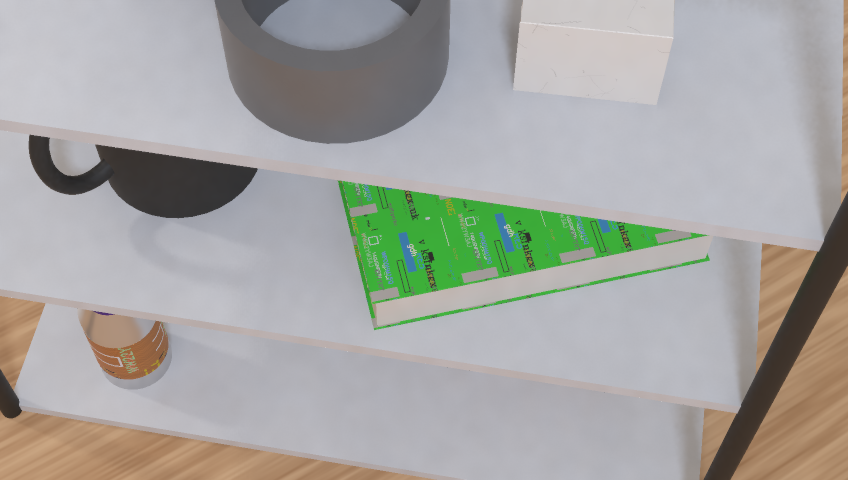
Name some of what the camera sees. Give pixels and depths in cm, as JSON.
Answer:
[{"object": "block", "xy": [595, 48], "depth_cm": 54.0}]

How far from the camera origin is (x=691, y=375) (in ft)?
2.219

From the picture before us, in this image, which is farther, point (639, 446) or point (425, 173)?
point (639, 446)

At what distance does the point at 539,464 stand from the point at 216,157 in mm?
353

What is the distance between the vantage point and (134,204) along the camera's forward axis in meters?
0.723

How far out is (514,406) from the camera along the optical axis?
0.841 metres

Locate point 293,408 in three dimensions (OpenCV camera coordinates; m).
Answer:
(-0.082, 0.106, 0.839)

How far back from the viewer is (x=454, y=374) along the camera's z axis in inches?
33.55

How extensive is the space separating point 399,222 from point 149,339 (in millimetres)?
206

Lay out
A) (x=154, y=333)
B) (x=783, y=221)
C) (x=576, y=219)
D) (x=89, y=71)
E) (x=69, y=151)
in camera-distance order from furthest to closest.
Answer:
(x=154, y=333)
(x=69, y=151)
(x=576, y=219)
(x=89, y=71)
(x=783, y=221)

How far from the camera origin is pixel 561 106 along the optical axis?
0.565 meters

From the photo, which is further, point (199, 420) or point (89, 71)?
point (199, 420)

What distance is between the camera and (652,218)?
0.539 meters

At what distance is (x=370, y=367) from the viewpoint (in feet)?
2.804

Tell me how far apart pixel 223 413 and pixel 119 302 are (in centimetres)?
16.3

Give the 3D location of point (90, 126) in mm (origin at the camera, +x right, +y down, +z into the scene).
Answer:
(-140, -48, 559)

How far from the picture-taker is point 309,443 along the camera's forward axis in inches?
32.57

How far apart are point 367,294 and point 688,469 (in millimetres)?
253
